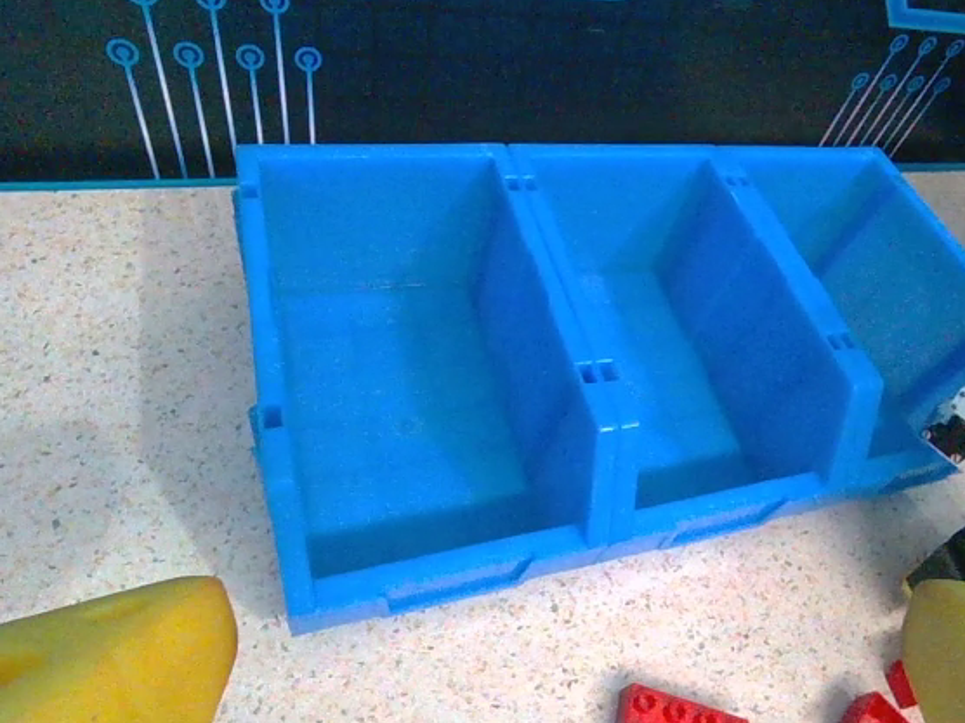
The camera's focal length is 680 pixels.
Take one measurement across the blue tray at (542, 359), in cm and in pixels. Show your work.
True span: about 24.5 cm
Edges: (591, 149), (667, 545)
Apparent span = sqrt((667 - 591)^2 + (545 - 149)^2) = 403 px
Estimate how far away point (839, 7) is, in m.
0.57
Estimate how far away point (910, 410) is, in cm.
50.9
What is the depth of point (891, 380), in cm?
52.4
